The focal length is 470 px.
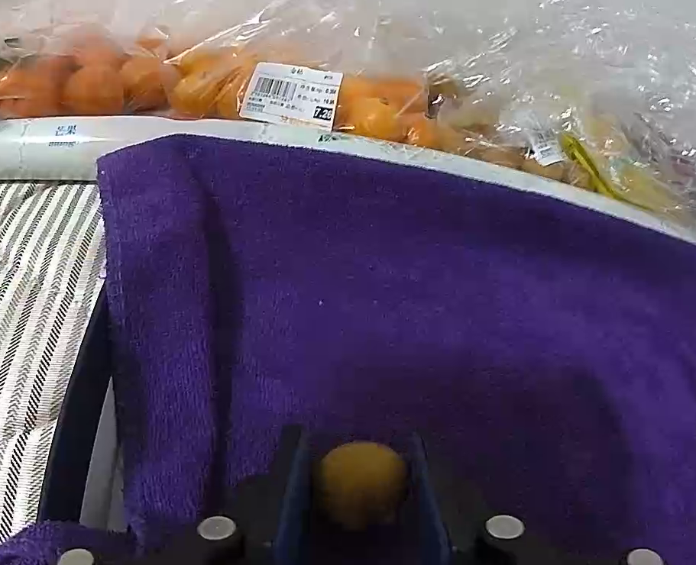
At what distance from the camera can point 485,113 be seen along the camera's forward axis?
269mm

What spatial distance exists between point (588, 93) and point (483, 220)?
155 mm

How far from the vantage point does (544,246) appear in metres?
0.220

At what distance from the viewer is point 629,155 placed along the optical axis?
0.266 m

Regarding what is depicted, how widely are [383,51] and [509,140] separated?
0.097m

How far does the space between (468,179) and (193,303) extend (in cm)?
13.4

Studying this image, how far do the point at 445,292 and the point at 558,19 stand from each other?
22.7 cm

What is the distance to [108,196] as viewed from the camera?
0.144 metres

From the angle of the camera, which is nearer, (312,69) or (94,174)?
(94,174)

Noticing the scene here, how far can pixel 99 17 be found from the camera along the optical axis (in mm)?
249

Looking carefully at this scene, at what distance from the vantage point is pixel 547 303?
206mm

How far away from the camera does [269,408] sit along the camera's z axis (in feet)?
0.461

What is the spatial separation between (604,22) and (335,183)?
0.813ft

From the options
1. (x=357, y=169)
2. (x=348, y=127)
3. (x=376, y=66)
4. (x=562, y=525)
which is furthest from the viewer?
(x=376, y=66)

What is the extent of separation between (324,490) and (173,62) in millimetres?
271

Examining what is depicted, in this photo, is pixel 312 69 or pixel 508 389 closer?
pixel 508 389

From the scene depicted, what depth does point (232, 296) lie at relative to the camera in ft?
0.540

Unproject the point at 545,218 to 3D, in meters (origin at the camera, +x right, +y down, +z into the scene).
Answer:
(0.096, -0.033, 0.215)

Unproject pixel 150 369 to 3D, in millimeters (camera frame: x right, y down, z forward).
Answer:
(-56, 24, 124)

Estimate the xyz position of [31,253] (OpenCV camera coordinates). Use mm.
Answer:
(-138, -16, 171)

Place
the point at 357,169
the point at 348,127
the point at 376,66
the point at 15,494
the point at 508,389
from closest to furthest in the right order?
1. the point at 15,494
2. the point at 508,389
3. the point at 357,169
4. the point at 348,127
5. the point at 376,66

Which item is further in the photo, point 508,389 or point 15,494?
point 508,389

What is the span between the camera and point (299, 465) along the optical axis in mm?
100
